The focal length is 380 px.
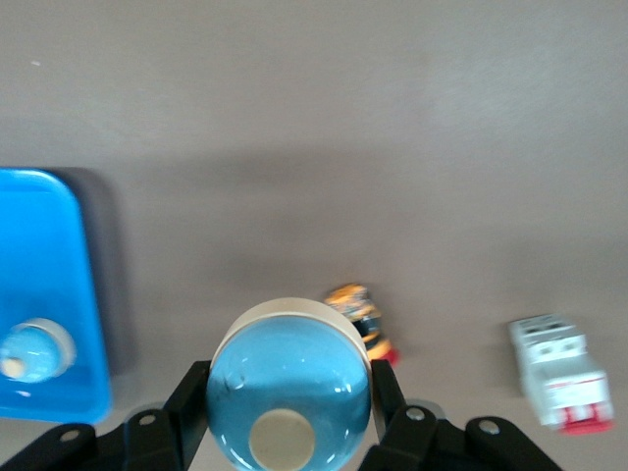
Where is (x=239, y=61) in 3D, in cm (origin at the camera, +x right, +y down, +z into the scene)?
(-6.2, -14.2, 30.5)

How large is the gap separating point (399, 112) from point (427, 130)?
0.026 metres

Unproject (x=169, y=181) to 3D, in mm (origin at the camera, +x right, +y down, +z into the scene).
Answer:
(-132, -50, 340)

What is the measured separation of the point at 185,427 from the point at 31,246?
13.90 inches

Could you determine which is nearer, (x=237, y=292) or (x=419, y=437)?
(x=419, y=437)

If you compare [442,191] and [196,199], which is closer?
[442,191]

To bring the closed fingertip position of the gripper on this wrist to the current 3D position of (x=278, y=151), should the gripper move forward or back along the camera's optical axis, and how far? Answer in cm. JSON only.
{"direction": "forward", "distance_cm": 15.6}

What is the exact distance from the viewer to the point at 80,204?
1.175 feet

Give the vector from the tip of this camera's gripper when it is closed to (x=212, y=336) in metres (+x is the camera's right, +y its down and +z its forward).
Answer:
(-0.092, 0.039, 0.213)

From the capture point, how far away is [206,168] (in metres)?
0.332

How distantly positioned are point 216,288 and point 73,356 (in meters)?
0.186

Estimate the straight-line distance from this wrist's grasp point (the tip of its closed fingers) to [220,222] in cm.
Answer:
20.9

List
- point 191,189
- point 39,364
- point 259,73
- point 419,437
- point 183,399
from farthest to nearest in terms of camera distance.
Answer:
point 39,364, point 191,189, point 259,73, point 183,399, point 419,437

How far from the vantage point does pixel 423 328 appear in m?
0.344

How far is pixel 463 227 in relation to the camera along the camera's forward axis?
316 mm

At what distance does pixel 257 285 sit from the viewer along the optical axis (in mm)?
355

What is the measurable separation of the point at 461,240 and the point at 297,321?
226 millimetres

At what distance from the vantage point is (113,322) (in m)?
0.389

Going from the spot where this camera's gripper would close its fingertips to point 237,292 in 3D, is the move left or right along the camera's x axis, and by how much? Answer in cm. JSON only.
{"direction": "left", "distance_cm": 6.3}

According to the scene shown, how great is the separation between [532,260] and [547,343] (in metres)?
0.068

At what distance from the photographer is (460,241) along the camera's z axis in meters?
0.319

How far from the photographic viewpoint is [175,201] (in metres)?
0.344

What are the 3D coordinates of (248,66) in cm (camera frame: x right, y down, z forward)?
(-5.4, -13.8, 30.5)

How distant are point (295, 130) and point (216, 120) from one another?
69mm

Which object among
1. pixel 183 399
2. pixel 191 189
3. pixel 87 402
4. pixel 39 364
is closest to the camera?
pixel 183 399

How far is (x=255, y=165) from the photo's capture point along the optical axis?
32.6 centimetres

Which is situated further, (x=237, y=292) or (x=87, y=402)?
(x=87, y=402)
